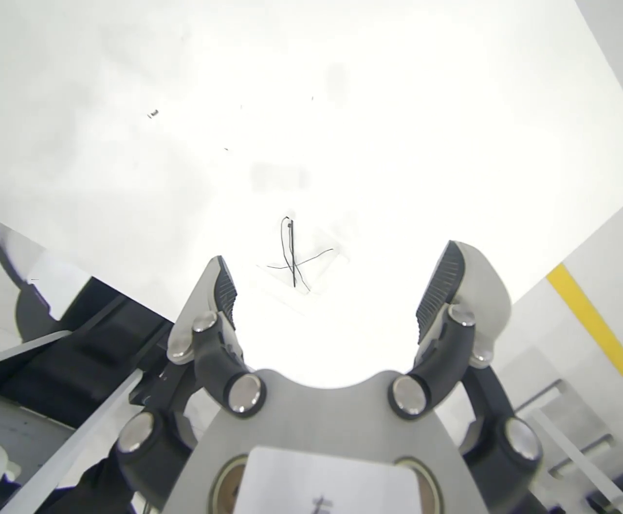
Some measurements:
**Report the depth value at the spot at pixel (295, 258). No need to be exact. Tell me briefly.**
The spot at pixel (295, 258) lies at roughly 29 cm from the camera.

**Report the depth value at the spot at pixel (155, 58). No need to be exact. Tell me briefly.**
The spot at pixel (155, 58) lies at roughly 22 cm from the camera.

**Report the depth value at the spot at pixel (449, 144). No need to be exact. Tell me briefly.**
The spot at pixel (449, 144) lies at roughly 26 cm from the camera.

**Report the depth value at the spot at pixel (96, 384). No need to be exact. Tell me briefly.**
The spot at pixel (96, 384) lies at roughly 52 cm from the camera.

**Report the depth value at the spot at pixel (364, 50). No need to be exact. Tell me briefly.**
The spot at pixel (364, 50) lies at roughly 23 cm from the camera.

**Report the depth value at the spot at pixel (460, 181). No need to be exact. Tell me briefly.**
The spot at pixel (460, 181) lies at roughly 27 cm from the camera.

